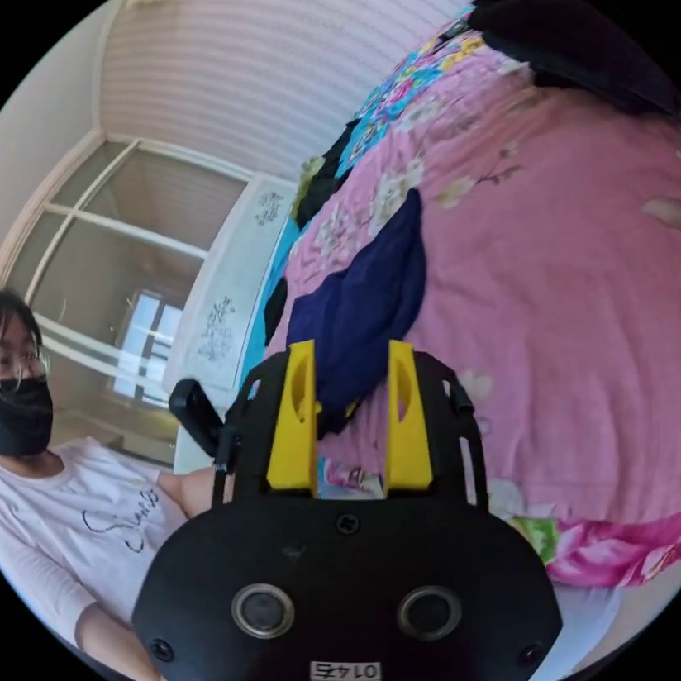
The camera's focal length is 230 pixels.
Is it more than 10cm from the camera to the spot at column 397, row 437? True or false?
false

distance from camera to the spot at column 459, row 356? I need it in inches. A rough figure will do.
7in

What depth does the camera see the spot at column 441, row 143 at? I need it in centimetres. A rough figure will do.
27cm

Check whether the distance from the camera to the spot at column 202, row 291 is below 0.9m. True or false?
false

